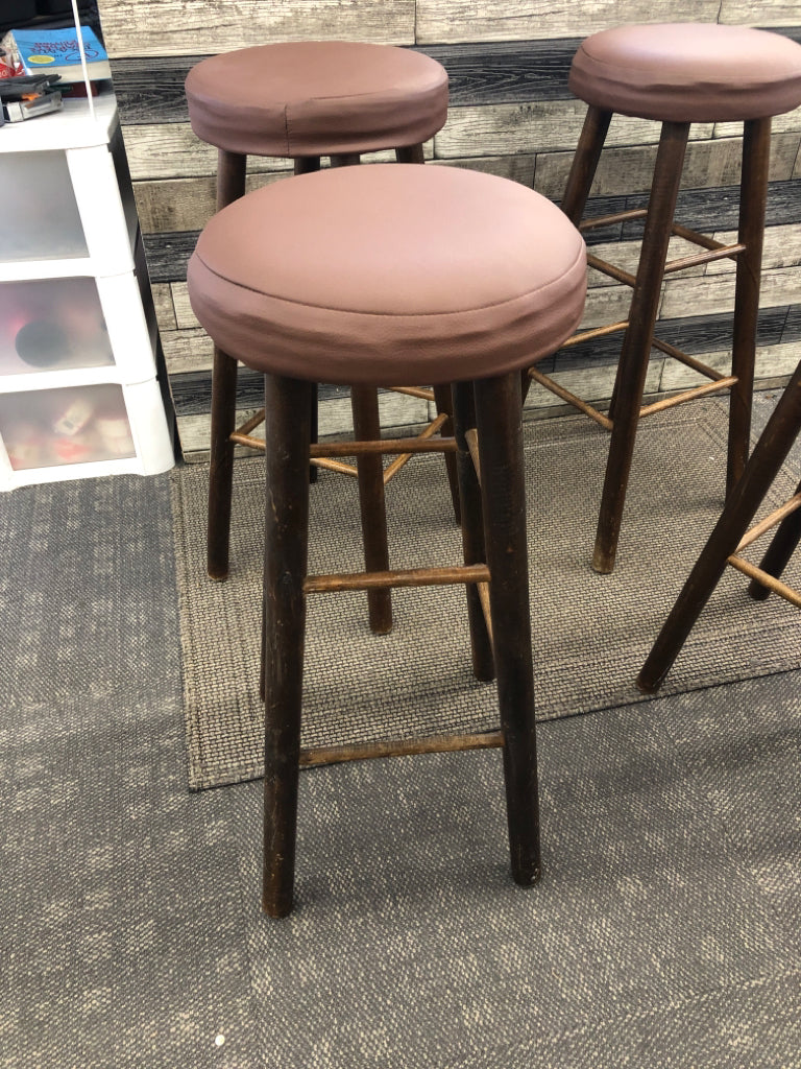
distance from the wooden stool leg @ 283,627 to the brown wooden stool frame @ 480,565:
22 centimetres
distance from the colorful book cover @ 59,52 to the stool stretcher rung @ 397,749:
127 centimetres
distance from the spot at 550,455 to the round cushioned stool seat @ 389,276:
121 centimetres
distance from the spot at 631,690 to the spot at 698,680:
10 centimetres
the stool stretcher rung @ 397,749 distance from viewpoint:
136 centimetres
